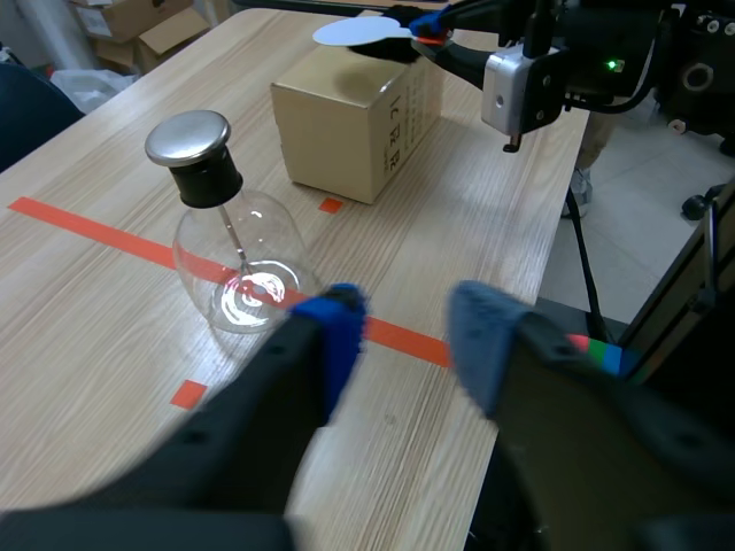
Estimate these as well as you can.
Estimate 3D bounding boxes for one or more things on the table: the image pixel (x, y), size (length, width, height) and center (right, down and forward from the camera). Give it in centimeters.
- clear glass bottle: [240, 256]; [7.7, 6.2, 15.2]; [-9.1, -2.3, 30.7] cm

